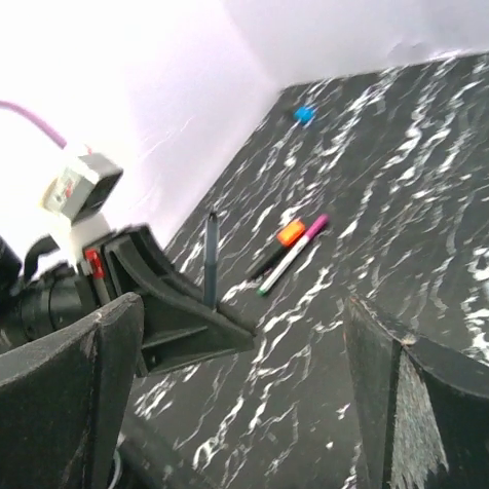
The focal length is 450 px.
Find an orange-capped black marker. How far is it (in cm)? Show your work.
Pixel: (277, 249)
Edges: (250, 279), (300, 222)
Apparent size = √((300 − 250)² + (279 − 222)²) = 76 px
Real size ≈ 10.8 cm
Depth = focal length × real size ÷ apparent size = 450 × 10.8 ÷ 76 = 63.9 cm
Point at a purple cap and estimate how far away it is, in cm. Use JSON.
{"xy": [320, 223], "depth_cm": 62.1}
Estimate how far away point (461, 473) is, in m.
0.065
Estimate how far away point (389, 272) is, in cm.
51.1
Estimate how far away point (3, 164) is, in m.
0.682
